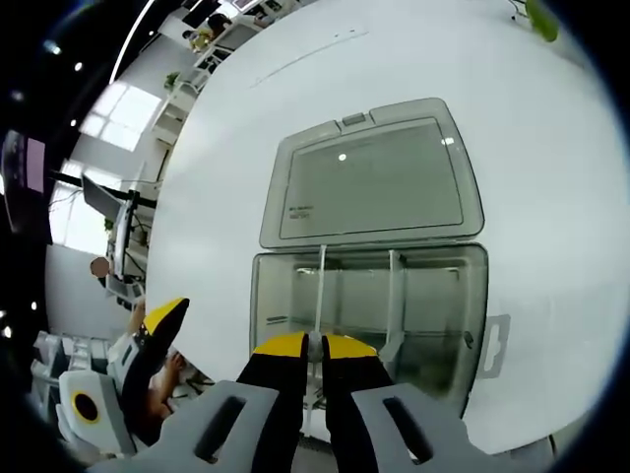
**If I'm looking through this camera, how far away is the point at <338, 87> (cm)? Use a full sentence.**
In this image, the depth of the point at <338, 87> is roughly 21.6 centimetres.

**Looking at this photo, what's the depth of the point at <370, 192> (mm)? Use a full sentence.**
From the lens, the point at <370, 192> is about 142 millimetres away.

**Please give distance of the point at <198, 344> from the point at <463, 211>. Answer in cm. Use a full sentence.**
Between the point at <198, 344> and the point at <463, 211>, the distance is 38.5 centimetres.

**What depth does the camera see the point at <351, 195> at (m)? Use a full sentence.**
Looking through the camera, the point at <351, 195> is about 0.149 metres away.

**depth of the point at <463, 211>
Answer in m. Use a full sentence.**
The z-distance from the camera to the point at <463, 211> is 0.100 metres.

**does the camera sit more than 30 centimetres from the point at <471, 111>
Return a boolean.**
False

